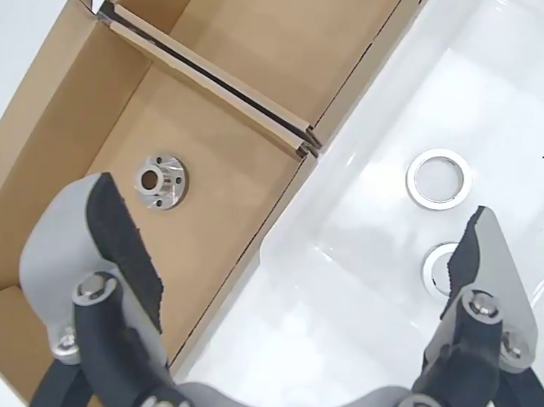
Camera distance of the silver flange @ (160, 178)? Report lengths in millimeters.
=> 318
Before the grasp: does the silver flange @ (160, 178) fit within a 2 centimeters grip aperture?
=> no
